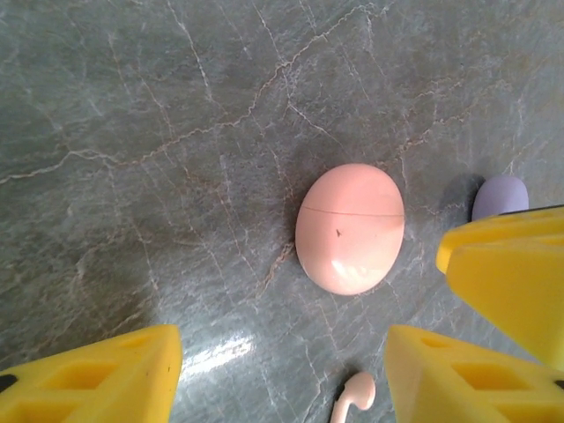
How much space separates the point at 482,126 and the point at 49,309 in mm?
237

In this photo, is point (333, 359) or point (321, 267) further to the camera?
point (333, 359)

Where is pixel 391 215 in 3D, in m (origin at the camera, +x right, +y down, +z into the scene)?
(0.042, 0.001, 0.128)

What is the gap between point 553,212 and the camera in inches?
5.39

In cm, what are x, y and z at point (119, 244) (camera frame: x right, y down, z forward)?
(-4.2, 0.9, 9.2)

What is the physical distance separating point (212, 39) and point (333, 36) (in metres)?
0.051

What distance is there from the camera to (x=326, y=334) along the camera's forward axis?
0.148 metres

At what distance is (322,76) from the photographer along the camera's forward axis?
128 millimetres

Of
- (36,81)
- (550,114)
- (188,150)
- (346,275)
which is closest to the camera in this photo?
(36,81)

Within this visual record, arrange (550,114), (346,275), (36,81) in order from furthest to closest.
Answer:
(550,114) > (346,275) > (36,81)

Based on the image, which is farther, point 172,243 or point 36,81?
point 172,243

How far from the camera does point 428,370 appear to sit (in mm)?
66

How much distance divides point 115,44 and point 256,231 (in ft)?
0.221

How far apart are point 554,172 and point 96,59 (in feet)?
1.241

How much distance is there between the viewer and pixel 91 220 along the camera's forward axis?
0.087m

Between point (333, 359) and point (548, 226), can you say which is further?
point (333, 359)

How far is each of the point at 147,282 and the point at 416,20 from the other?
0.160m

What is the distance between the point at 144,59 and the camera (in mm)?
90

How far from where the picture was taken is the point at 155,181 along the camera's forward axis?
9.6cm

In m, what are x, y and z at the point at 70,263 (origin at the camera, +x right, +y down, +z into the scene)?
(-0.051, 0.013, 0.085)

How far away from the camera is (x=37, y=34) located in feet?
0.248

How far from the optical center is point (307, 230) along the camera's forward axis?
0.392 feet

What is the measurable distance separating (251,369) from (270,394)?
0.017m
